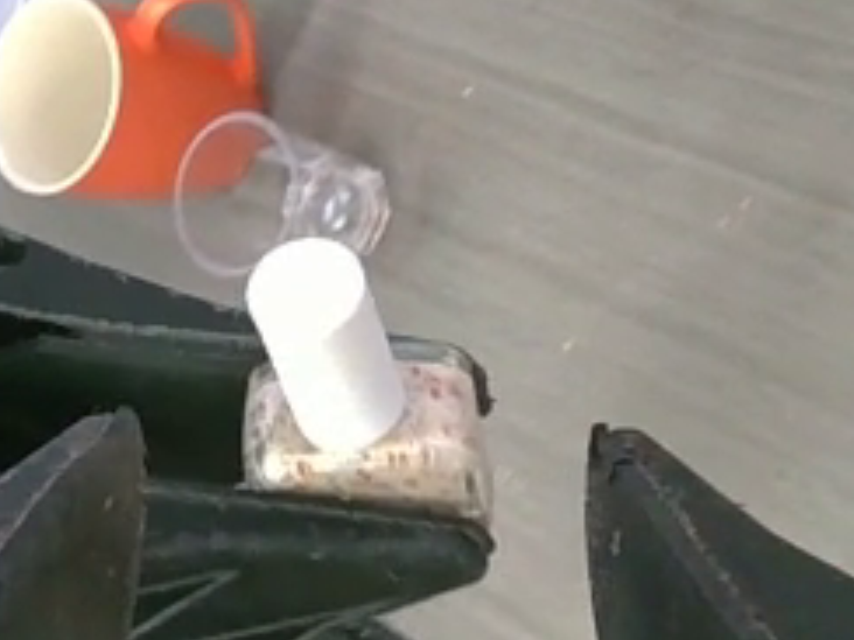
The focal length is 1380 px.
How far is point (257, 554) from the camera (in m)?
0.200
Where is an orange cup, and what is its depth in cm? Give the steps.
Pixel: (99, 96)
Opposite edges: (111, 9), (130, 197)
Size in the image = sqrt((130 - 111)^2 + (197 - 9)^2) = 189 px
True size ≈ 7.7 cm
Depth = focal length * true size / size in the image = 1380 * 7.7 / 189 = 56.2 cm
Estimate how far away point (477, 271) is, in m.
0.552
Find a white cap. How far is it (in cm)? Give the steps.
Pixel: (309, 295)
Opposite edges: (273, 364), (381, 324)
Size in the image = sqrt((381 - 273)^2 + (364 - 324)^2) = 115 px
True size ≈ 1.5 cm
Depth = focal length * true size / size in the image = 1380 * 1.5 / 115 = 18.0 cm
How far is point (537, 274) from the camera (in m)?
0.537
